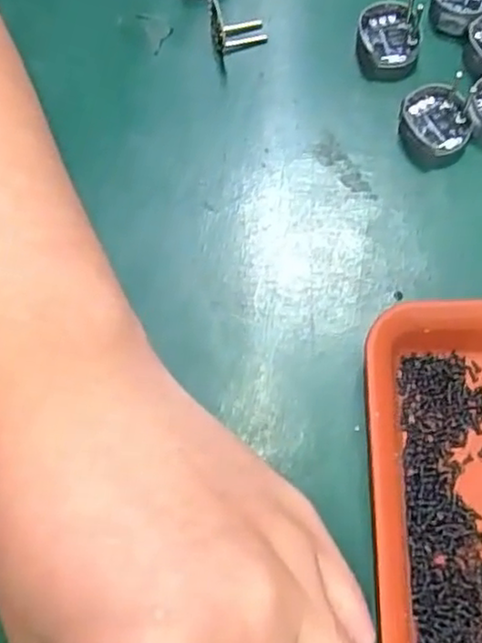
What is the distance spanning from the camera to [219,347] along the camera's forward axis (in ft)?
0.84

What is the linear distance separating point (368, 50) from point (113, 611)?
224mm

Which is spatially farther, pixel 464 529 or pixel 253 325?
pixel 253 325

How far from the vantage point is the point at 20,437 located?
0.632ft

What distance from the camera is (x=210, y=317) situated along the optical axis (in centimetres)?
26.0

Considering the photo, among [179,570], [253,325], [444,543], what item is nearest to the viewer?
[179,570]

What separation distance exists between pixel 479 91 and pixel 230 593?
0.21 m

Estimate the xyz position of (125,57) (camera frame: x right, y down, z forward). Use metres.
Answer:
(-0.050, -0.113, 0.306)

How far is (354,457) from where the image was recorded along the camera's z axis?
0.797ft

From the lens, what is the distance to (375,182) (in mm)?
274

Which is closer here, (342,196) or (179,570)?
(179,570)

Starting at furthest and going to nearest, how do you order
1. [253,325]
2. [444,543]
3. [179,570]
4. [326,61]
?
[326,61] > [253,325] > [444,543] > [179,570]

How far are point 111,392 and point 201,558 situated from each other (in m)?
0.05

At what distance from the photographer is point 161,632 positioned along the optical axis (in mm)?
159

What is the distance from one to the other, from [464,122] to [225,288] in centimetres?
11.2

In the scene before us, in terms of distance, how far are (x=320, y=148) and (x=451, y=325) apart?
3.60 inches

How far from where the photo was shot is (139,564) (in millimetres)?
170

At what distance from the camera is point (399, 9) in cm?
28.5

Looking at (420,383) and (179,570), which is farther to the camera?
(420,383)

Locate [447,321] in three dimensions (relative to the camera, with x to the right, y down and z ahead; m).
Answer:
(0.069, 0.000, 0.237)

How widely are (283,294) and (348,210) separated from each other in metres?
0.04

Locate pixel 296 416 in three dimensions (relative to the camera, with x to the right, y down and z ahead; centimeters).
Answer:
(1.9, 3.2, 24.8)

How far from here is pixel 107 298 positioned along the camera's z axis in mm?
223
